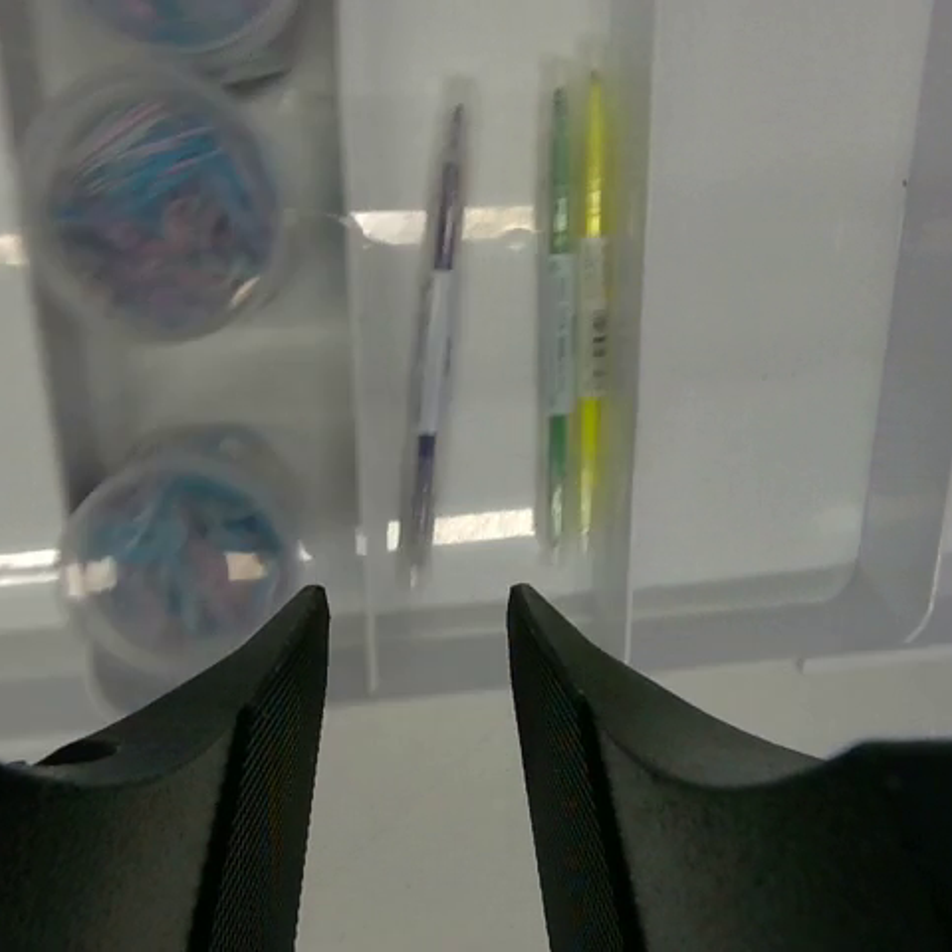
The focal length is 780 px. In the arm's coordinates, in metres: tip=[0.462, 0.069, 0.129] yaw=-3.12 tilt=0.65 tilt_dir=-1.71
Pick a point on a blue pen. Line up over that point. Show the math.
Blue pen: pixel (439, 322)
Going straight down, the gripper lands at: (381, 464)
Offset right in the image ≈ 0.019 m
Offset up in the image ≈ 0.046 m
Image right, in the arm's axes = (cos(yaw), sin(yaw)) = (cos(-3.12), sin(-3.12)) = (-1.000, -0.022)
Image up, in the arm's axes = (-sin(yaw), cos(yaw)) = (0.022, -1.000)
Move = offset right · image right + offset up · image up = 0.019 · (-1.000, -0.022) + 0.046 · (0.022, -1.000) = (-0.018, -0.046) m
Goal = tip + move = (0.462, 0.069) + (-0.018, -0.046) = (0.444, 0.023) m
Distance to move = √((-0.018)² + (-0.046)²) = 0.049 m
Already lined up (within 0.02 m)? 0.049 ≥ 0.02, so no
